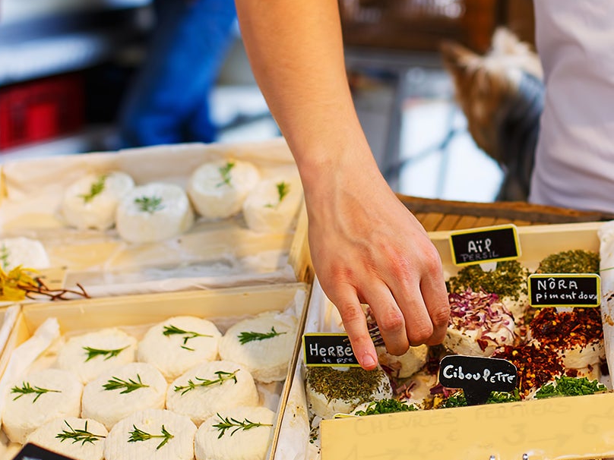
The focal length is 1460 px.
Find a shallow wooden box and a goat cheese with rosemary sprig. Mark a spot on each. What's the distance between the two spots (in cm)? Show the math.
Shallow wooden box: at (83, 323), depth ≈ 120.1 cm
Goat cheese with rosemary sprig: at (151, 442), depth ≈ 107.1 cm
Difference in the image plane ≈ 11.4 cm
Depth difference = 120.1 − 107.1 = 13.0 cm
Distance = √(difference in the image plane² + depth difference²) = √(11.4² + 13.0²) = 17.3 cm
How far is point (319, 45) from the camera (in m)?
1.140
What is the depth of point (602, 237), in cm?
122.8
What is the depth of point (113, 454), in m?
1.066
